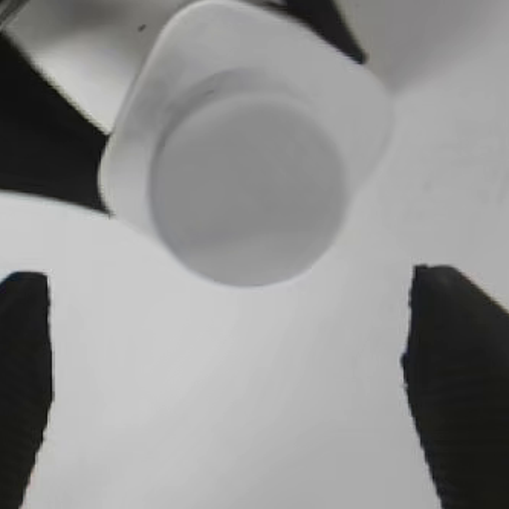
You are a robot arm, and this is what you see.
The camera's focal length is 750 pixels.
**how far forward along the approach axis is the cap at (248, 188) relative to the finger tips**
2.9 cm.

